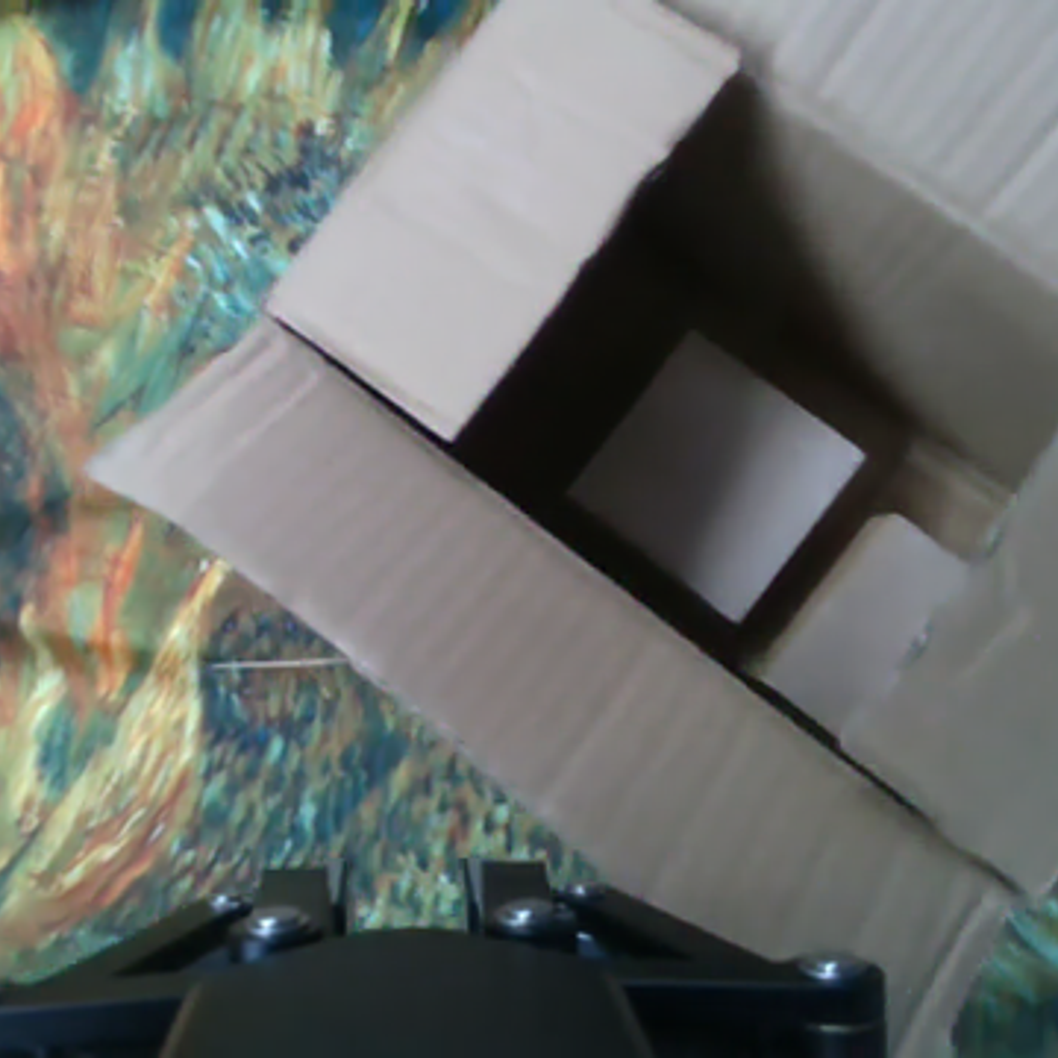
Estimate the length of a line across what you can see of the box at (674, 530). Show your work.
True size ≈ 16.4 cm
Edges: (497, 780), (938, 160)
Size in the image = sqrt((938 - 497)^2 + (780 - 160)^2) = 761 px
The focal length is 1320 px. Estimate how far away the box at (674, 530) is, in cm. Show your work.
Distance = focal length * true size / size in the image = 1320 * 16.4 / 761 = 28.4 cm
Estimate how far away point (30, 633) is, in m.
0.433
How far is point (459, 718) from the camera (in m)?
0.276
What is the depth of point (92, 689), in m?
0.432
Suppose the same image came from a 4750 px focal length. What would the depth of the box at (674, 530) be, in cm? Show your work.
Distance = focal length * true size / size in the image = 4750 * 16.4 / 761 = 102.4 cm
